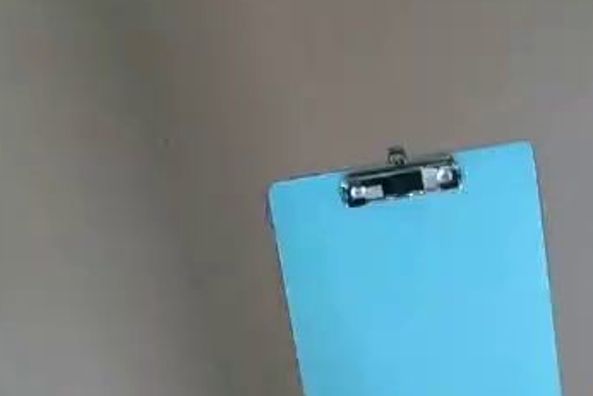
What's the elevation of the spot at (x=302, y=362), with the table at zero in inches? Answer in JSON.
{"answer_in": 0.0}

